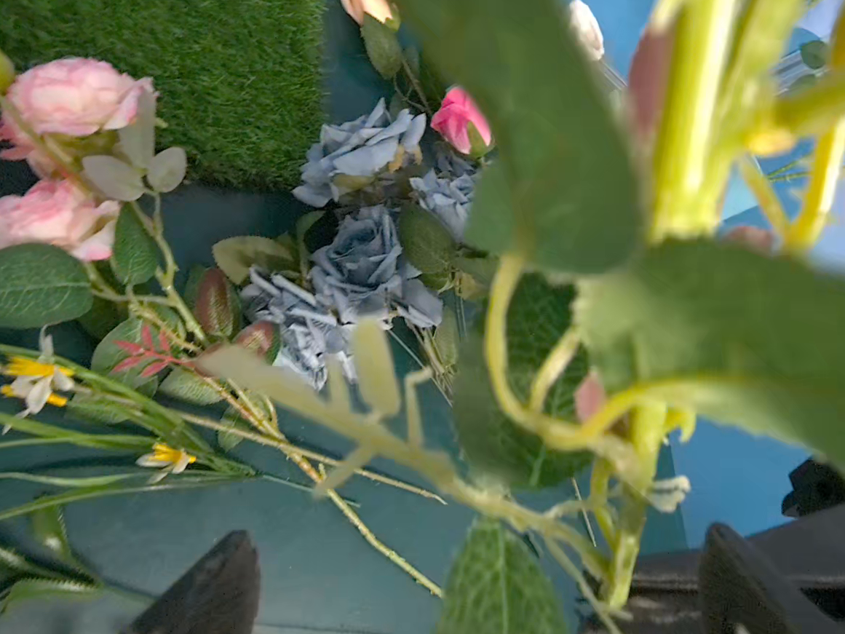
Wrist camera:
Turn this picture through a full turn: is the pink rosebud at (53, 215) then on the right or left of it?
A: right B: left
B
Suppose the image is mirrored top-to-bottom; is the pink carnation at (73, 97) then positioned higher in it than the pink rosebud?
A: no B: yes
A
